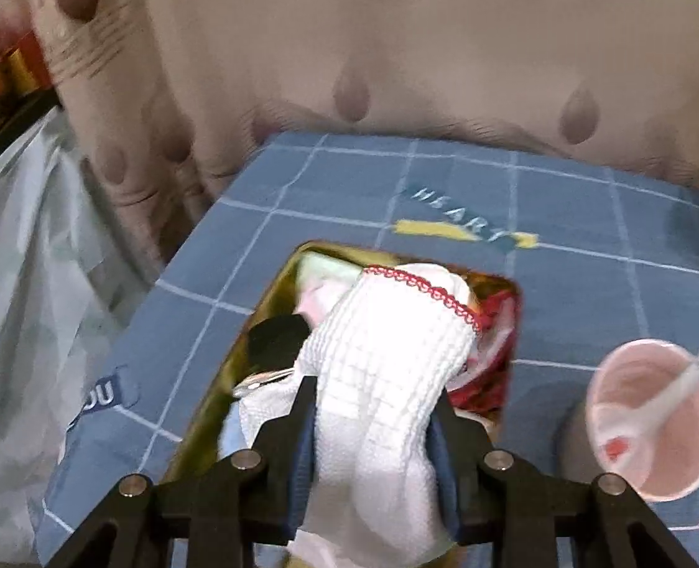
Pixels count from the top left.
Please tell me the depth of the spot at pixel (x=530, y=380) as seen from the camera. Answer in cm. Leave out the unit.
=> 24.9
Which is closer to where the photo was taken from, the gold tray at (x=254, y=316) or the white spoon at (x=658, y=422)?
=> white spoon
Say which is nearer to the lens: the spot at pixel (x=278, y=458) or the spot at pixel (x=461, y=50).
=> spot at pixel (x=278, y=458)
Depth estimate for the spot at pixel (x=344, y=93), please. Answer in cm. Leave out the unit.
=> 44.1
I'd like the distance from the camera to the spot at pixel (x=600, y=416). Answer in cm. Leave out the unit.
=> 19.4
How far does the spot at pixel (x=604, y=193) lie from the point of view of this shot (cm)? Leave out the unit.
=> 35.6
